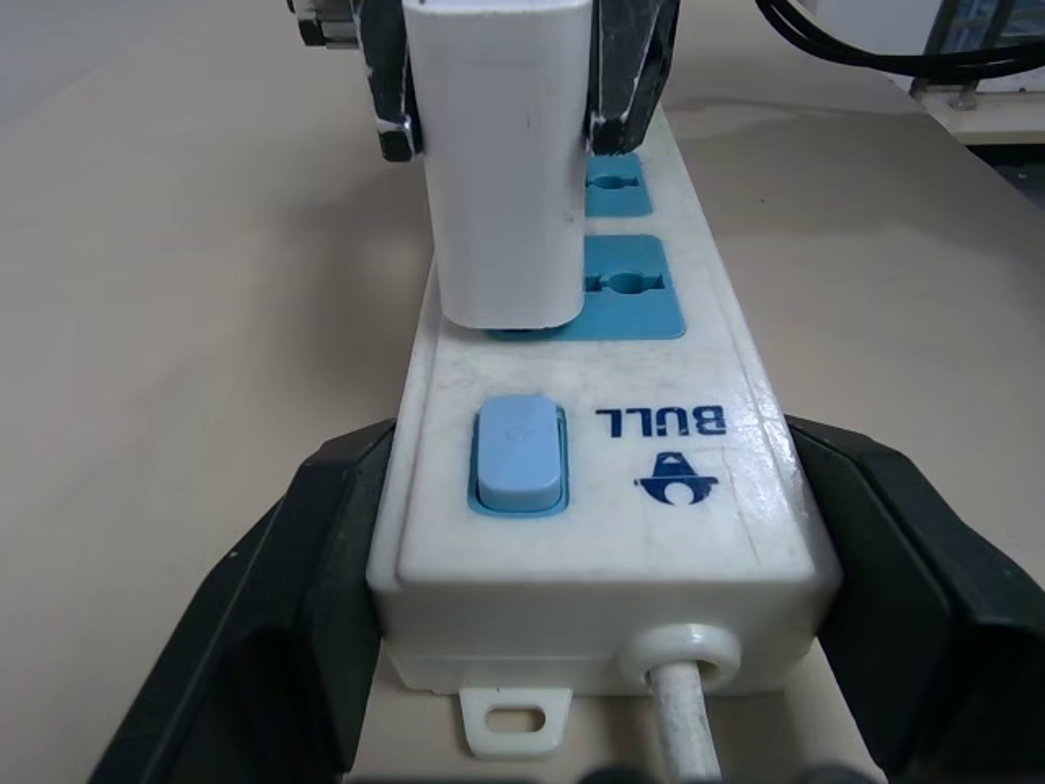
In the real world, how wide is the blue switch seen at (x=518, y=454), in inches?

0.4 in

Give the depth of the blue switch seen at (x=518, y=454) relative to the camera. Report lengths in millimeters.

83 mm

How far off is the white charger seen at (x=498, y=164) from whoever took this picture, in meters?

0.083 m

